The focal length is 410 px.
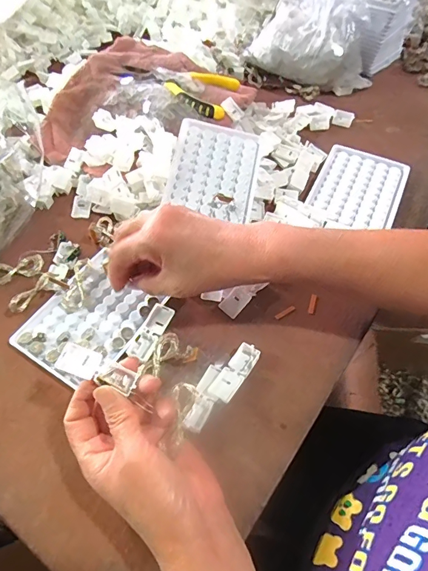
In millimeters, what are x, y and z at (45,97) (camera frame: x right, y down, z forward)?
(-227, -253, 546)

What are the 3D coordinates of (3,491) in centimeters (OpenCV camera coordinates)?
(-15.6, 15.3, 30.2)

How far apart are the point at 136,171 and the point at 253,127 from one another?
0.168m

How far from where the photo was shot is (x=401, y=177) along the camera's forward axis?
1.593 feet

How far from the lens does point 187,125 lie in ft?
1.509

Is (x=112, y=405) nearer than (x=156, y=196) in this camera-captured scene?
Yes

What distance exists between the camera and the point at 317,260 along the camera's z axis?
310 mm

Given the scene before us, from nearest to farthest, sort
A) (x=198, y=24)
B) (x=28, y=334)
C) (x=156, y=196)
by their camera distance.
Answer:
(x=28, y=334)
(x=156, y=196)
(x=198, y=24)

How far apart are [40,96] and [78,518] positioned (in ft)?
1.683

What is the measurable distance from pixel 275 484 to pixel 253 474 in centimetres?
1.8

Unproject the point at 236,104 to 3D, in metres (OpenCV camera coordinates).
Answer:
(0.027, -0.225, 0.506)

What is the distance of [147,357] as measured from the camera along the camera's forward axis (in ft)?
1.163

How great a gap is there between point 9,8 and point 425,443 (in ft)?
2.740

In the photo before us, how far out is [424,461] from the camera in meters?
0.259

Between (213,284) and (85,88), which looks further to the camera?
(85,88)

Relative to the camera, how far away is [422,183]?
1.593ft

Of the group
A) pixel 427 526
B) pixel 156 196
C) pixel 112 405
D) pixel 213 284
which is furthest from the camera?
pixel 156 196

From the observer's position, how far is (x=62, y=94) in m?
0.504

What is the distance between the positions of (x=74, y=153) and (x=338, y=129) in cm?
34.5

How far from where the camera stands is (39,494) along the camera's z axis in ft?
0.982

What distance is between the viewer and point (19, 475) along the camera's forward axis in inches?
12.13

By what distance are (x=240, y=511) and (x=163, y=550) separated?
0.235ft

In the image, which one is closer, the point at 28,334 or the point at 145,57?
the point at 28,334
